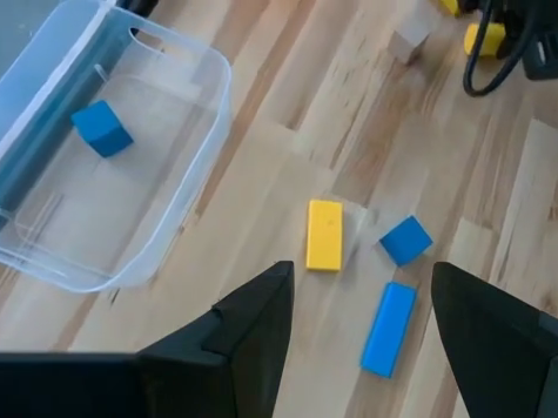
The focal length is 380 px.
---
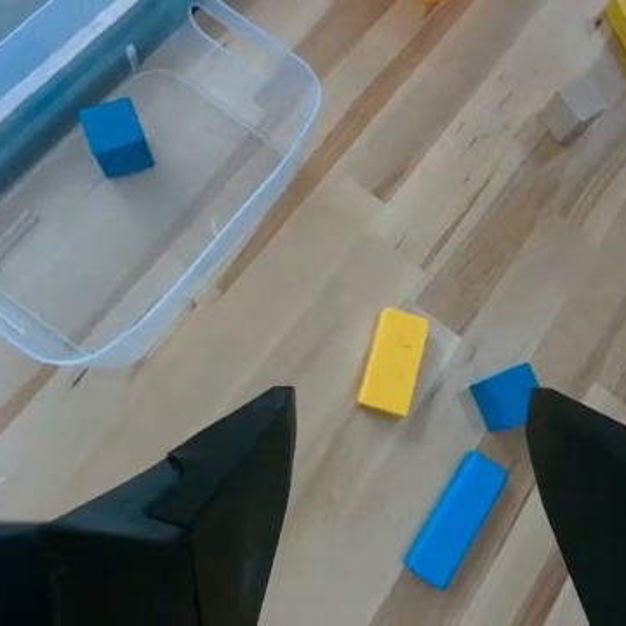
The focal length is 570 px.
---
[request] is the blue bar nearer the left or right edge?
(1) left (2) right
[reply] 2
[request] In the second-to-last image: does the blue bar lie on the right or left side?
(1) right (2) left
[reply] 1
